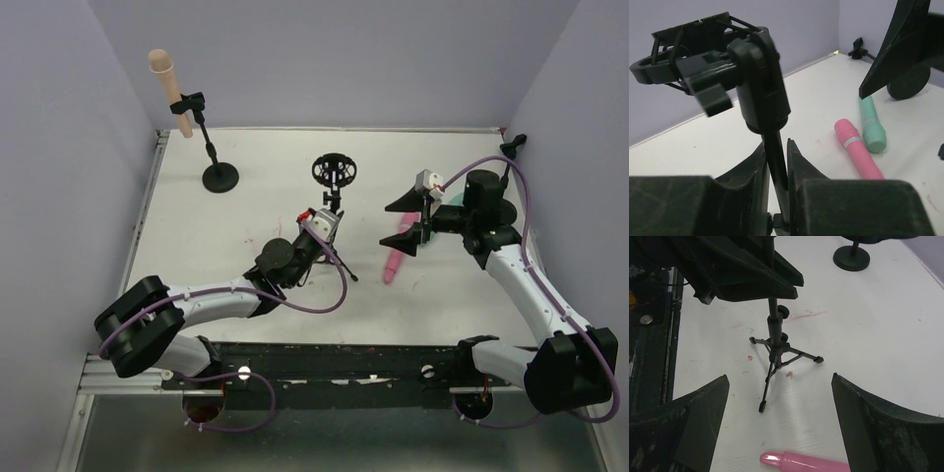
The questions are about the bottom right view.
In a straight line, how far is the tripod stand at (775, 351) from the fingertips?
About 12.5 cm.
